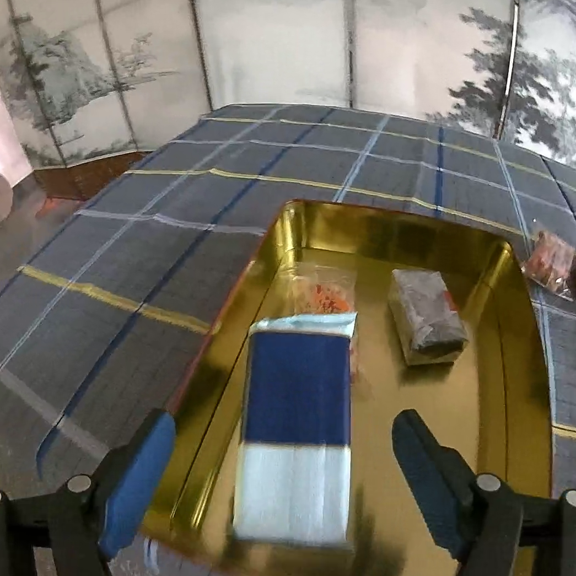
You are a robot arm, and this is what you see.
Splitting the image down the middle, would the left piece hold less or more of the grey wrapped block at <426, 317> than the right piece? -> less
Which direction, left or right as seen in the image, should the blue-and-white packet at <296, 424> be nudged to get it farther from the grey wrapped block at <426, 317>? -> left
